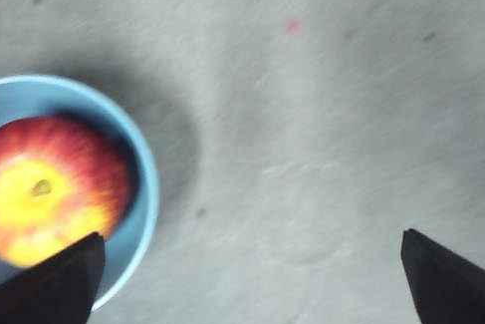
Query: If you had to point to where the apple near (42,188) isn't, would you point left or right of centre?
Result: right
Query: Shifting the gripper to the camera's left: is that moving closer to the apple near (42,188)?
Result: yes
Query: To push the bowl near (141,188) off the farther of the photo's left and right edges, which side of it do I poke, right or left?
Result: left
